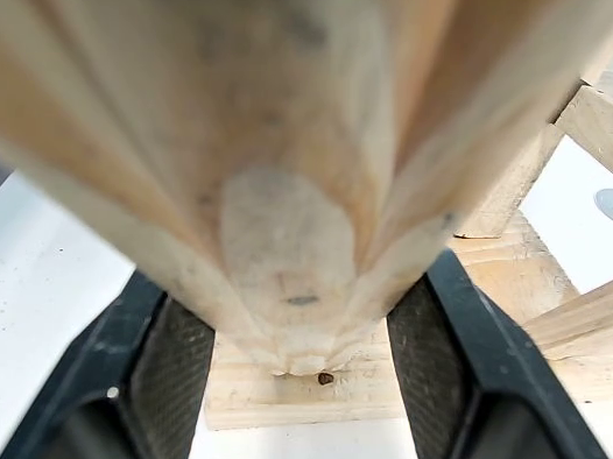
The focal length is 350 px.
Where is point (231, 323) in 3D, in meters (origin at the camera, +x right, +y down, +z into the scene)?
(-0.016, 0.019, 0.073)

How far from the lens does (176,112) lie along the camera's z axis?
0.124 feet

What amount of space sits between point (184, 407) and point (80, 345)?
23 millimetres

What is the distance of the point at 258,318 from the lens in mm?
70

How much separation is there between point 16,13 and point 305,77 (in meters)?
0.03

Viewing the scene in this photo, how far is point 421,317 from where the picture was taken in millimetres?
66

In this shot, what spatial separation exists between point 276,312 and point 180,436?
30 mm

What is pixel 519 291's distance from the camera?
0.708 ft

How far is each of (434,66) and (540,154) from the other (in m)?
0.20

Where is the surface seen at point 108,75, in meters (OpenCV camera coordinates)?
(-0.020, -0.015, 0.034)

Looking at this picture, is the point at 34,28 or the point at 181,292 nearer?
the point at 34,28

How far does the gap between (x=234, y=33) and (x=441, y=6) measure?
2.0cm

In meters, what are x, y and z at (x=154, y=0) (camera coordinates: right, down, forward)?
(-0.013, -0.020, 0.030)

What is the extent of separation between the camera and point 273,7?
0.03 m

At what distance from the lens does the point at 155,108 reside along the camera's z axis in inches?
1.48

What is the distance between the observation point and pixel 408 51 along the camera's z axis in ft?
0.12

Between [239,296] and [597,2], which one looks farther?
[239,296]

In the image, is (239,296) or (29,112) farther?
(239,296)

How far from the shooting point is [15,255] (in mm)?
253

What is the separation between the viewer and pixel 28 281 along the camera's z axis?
9.39 inches
